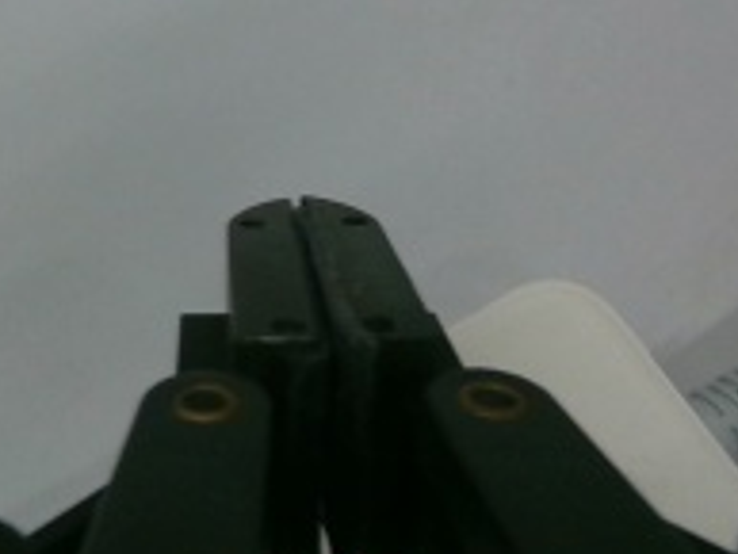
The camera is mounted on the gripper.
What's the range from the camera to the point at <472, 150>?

about 0.188 m

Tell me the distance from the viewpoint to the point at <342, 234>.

about 0.098 m

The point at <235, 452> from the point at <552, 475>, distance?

about 0.024 m

